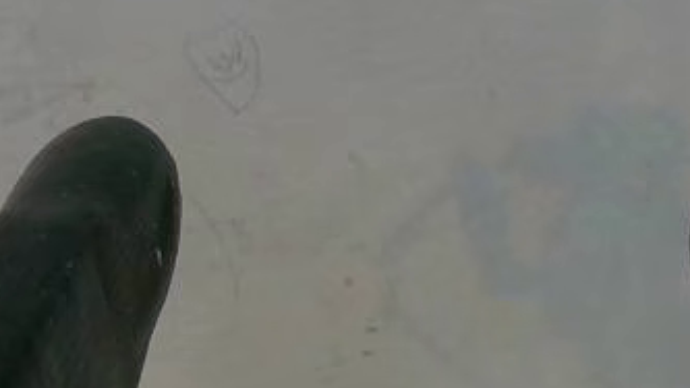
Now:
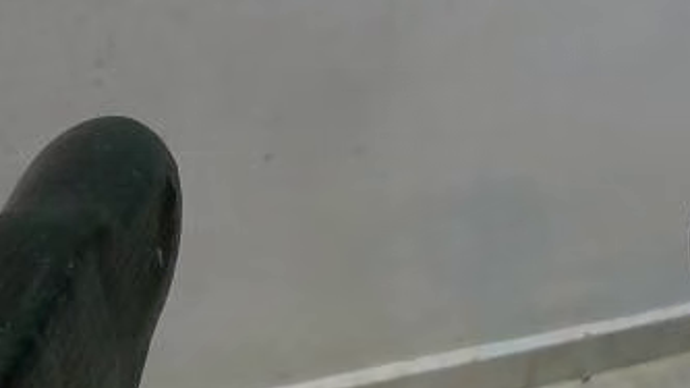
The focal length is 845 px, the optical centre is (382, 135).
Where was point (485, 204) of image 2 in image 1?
out of view
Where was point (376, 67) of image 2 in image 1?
out of view
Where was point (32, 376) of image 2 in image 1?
on the gripper
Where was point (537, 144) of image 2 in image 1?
out of view
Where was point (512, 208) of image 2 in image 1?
out of view
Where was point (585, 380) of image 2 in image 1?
out of view
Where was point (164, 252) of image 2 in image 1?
on the gripper
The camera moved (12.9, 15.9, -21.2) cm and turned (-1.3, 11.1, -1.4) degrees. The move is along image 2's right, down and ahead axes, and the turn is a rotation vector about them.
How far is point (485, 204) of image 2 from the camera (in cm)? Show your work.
Same point in image 1: out of view, so can't triangulate
Depth by eye ≈ 87.8 cm
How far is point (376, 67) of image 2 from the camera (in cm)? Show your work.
Same point in image 1: out of view, so can't triangulate
Depth by eye ≈ 74.8 cm
